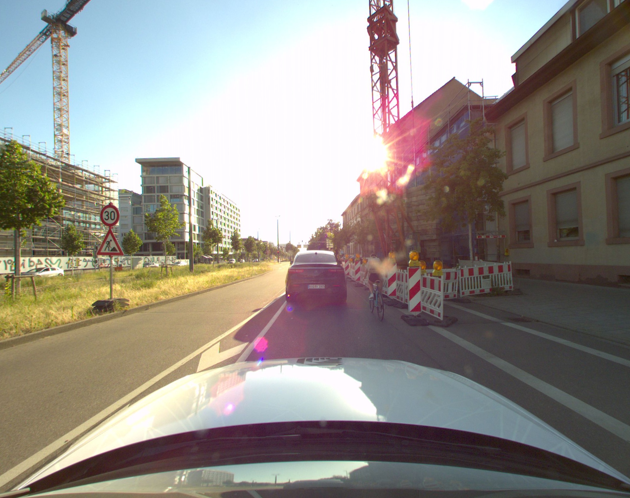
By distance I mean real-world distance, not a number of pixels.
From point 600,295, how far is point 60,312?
1488cm

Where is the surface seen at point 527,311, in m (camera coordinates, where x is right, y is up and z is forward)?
(5.44, -1.57, 7.08)

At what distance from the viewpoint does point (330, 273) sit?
8380 mm

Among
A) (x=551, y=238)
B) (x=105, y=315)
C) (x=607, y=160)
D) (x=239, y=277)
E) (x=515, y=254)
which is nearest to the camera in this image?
(x=105, y=315)

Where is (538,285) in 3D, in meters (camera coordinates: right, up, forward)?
(8.62, -1.37, 10.71)

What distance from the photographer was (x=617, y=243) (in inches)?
356

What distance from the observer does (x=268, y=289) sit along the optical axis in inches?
511

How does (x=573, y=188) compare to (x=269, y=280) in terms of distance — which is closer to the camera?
(x=573, y=188)

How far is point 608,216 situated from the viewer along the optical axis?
930 cm

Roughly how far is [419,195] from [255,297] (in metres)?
10.5

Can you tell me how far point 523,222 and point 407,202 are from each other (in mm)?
5551

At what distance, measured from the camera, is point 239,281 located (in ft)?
53.6

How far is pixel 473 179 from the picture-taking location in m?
11.1

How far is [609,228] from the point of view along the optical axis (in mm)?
9312

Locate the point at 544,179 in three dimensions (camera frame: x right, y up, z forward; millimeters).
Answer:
(9631, 2888, 11696)

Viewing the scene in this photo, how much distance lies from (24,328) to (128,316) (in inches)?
76.9

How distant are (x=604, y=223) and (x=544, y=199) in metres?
2.61

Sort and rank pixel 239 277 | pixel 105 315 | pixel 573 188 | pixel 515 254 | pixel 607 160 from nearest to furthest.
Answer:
pixel 105 315
pixel 607 160
pixel 573 188
pixel 515 254
pixel 239 277

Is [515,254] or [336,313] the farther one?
[515,254]

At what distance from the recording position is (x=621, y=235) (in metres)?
9.08

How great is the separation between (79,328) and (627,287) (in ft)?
50.1

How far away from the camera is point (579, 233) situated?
10257mm

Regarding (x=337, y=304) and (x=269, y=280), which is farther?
(x=269, y=280)
